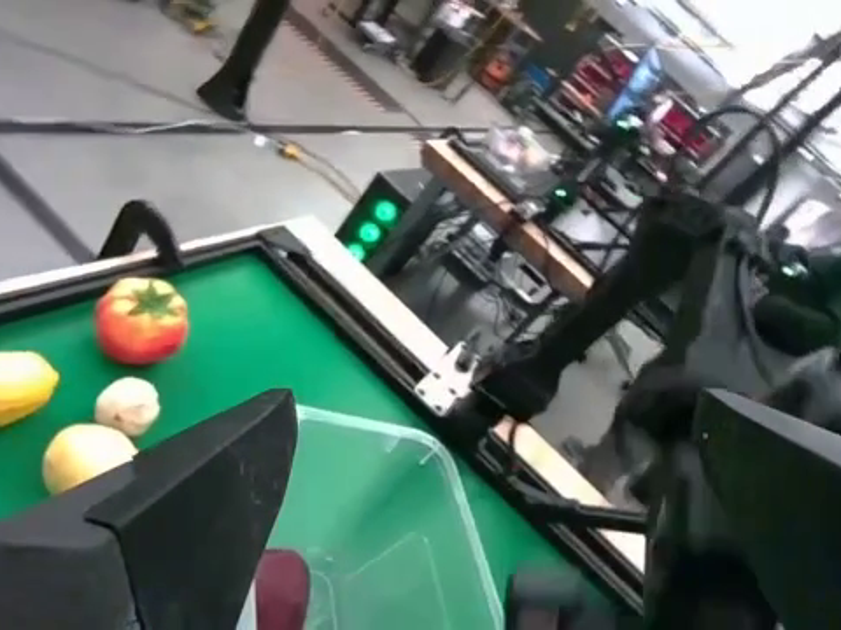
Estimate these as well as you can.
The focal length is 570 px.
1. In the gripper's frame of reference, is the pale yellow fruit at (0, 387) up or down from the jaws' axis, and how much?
down: 12.5 centimeters
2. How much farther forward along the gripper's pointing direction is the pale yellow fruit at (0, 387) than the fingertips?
25.9 centimeters
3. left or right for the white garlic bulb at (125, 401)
left
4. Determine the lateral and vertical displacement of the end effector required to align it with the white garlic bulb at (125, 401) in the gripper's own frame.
left: 27.2 centimeters, down: 16.0 centimeters
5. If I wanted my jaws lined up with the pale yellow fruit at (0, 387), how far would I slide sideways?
left: 32.9 centimeters
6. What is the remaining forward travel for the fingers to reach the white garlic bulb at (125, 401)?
30.5 centimeters
